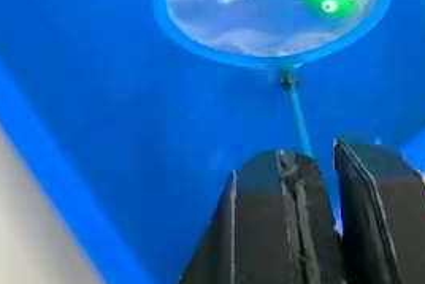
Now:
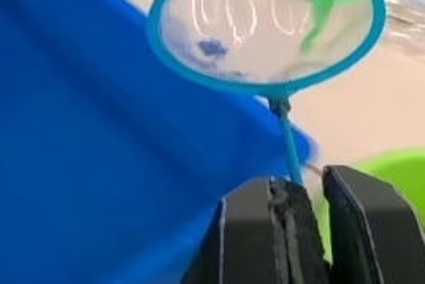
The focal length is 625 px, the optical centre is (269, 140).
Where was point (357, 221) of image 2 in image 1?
on the gripper
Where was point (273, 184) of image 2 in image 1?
on the gripper
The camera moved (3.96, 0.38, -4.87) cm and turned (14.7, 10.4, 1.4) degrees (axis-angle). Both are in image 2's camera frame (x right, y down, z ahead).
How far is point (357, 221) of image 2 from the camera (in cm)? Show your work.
Match in image 1: it moves with the camera, so can't triangulate
Depth by eye ≈ 7.5 cm
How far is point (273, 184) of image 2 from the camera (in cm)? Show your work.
Match in image 1: it moves with the camera, so can't triangulate
Depth by eye ≈ 8.6 cm
